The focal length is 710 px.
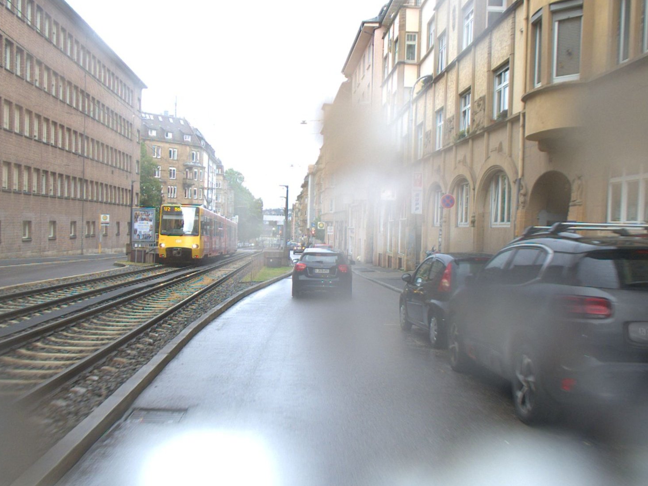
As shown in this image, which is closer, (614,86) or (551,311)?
(551,311)

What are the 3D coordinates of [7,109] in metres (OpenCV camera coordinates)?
(-18.67, -7.49, 41.56)

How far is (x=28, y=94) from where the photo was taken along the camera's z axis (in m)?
44.2

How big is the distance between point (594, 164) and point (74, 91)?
46266 millimetres

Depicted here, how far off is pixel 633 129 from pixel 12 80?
37.2 m

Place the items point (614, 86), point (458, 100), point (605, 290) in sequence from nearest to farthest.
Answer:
1. point (605, 290)
2. point (614, 86)
3. point (458, 100)

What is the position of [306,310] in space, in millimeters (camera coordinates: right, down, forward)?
(-411, 1512, 16804)

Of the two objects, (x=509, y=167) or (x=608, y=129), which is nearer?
(x=608, y=129)

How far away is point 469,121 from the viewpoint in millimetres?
27739

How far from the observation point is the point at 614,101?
15.2 meters

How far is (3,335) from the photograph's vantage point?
11386 mm

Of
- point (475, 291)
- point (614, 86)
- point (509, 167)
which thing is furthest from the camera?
point (509, 167)

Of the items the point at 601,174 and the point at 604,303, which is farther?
the point at 601,174

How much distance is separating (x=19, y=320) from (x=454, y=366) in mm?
8816

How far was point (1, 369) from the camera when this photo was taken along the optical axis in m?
8.74

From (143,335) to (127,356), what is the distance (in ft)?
5.61

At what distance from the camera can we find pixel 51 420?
20.5 ft

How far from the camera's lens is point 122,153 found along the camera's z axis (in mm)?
70639

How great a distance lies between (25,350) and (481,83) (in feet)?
64.1

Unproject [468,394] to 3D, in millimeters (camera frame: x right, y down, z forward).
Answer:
(1546, 1547, 7724)

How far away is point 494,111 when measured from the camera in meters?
24.1

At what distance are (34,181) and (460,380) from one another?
42.6 meters

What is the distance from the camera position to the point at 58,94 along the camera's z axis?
50351 millimetres
